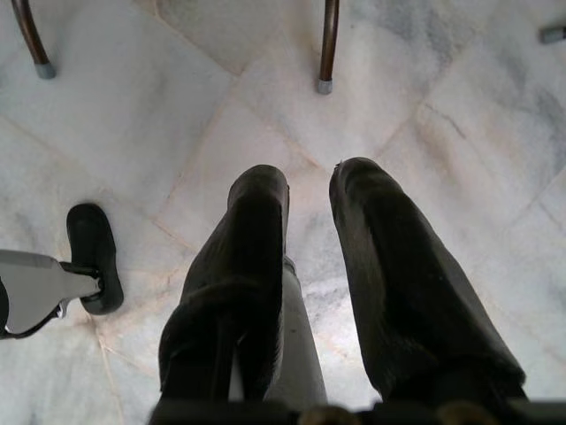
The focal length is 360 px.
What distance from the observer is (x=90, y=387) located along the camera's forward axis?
65.5 centimetres

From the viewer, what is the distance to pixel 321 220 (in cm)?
64.6

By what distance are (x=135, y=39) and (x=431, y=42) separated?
0.528 m

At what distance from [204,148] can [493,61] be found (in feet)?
1.818

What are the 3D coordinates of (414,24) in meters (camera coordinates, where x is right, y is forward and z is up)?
(0.242, 0.642, 0.338)

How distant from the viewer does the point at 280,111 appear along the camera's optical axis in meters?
0.631

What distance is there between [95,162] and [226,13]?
347 millimetres

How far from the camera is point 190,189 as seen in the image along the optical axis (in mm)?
628

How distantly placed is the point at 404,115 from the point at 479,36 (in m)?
0.204

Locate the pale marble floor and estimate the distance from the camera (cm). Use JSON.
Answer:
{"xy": [176, 116], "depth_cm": 62.2}

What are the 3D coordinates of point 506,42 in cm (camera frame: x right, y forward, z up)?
(41.6, 65.3, 31.2)

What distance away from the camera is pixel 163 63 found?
61.8 cm

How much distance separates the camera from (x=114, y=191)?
2.046ft

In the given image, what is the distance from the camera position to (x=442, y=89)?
0.650 m

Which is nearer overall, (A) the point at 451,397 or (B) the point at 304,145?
(A) the point at 451,397

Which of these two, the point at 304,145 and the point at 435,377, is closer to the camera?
the point at 435,377

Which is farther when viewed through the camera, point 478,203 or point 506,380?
point 478,203

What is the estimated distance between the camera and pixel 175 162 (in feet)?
2.050
